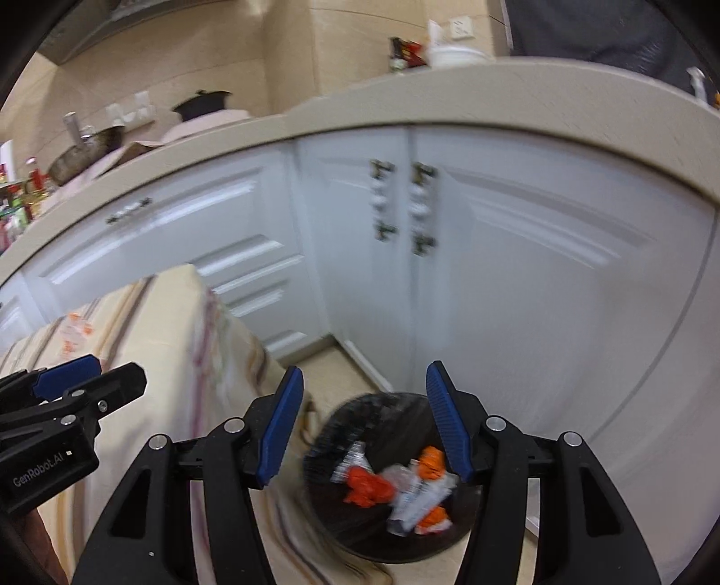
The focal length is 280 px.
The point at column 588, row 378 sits 21 cm from the camera.
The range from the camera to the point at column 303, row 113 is 43 cm.
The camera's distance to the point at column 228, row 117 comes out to 57 cm.
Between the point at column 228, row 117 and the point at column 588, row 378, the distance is 92 cm.
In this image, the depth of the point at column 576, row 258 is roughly 19 cm.
